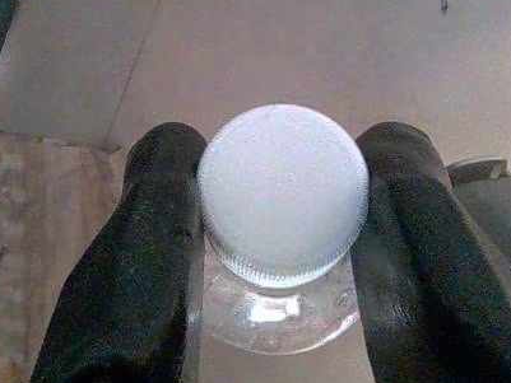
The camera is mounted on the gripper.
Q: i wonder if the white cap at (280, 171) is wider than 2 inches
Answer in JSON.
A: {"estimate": false}
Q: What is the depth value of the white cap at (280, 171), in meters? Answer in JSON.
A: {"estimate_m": 0.083}
